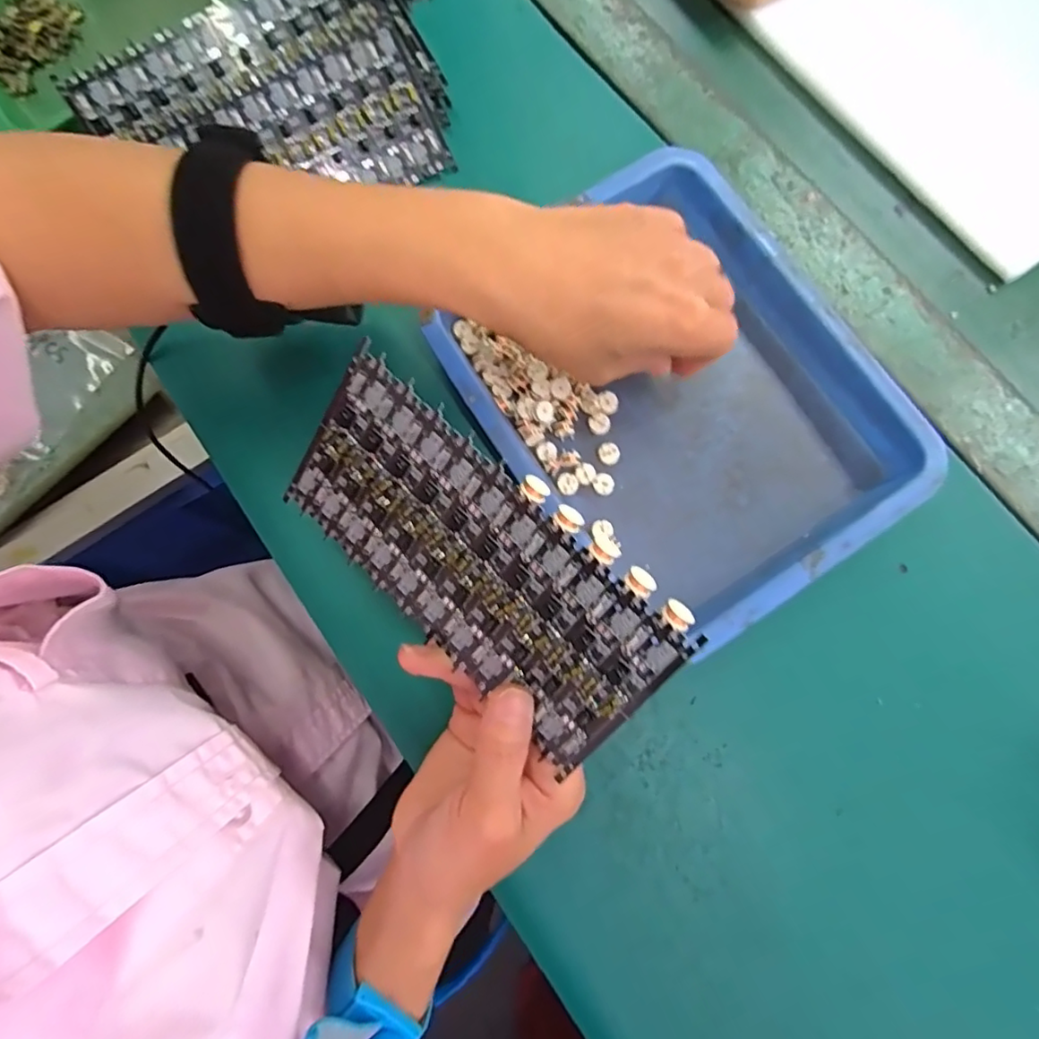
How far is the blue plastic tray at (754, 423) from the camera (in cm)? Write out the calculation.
Edge pixels: (582, 196), (872, 541)
Actual size ~ 22.3 cm
Apparent size = sqrt((872 - 582)**2 + (541 - 196)**2) = 451 px
Focal length ~ 580 px
Distance = focal length * actual size / apparent size = 580 * 22.3 / 451 = 28.7 cm
